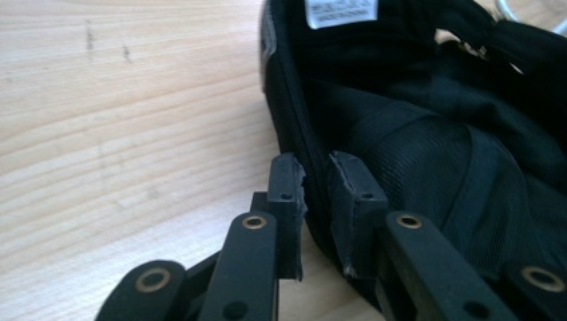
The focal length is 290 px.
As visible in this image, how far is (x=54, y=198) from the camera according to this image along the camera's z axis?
0.439 feet

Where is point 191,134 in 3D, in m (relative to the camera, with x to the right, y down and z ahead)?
(-0.050, -0.014, 0.158)

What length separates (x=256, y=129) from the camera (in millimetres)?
165

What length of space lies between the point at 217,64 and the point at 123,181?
9.1 cm

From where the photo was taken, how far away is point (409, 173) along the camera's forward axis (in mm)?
109

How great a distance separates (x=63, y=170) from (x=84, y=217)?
29 millimetres

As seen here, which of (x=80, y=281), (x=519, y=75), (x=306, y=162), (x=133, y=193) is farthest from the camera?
(x=519, y=75)

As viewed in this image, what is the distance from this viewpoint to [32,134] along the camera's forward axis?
0.15m

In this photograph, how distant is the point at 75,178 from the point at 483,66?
0.24 meters

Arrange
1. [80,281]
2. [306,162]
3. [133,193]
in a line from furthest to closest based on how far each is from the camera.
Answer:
[133,193]
[80,281]
[306,162]

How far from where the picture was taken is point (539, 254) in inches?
4.60

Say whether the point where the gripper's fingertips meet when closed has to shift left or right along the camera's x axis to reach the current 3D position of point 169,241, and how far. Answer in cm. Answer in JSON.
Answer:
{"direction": "left", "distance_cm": 6.1}

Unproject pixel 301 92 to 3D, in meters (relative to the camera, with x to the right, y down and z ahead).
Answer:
(0.006, -0.023, 0.099)

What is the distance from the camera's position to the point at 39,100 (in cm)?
15.9

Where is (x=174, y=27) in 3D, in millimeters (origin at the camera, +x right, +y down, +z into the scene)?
(-75, -92, 199)

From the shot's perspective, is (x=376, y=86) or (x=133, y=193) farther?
(x=376, y=86)

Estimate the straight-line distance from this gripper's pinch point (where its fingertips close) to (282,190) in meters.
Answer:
0.03

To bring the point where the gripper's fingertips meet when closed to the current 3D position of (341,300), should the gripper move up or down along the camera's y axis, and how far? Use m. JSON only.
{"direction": "down", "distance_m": 0.053}

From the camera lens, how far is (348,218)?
0.08 meters

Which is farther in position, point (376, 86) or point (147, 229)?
point (376, 86)

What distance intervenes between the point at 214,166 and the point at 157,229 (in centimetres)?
4.0

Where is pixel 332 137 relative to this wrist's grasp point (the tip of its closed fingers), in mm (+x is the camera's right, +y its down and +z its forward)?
(12, -18, 15)

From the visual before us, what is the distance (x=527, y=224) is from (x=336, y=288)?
0.281 feet

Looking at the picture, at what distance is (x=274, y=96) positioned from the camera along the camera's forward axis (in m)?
0.10

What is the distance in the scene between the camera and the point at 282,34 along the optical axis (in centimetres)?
9.9

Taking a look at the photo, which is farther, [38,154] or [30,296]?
[38,154]

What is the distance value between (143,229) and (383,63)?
0.15 meters
